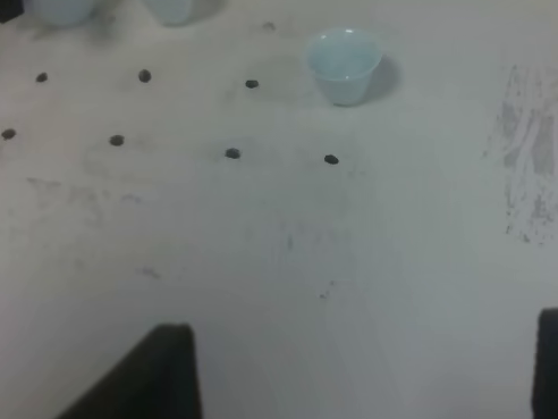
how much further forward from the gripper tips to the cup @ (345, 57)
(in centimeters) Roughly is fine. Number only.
42

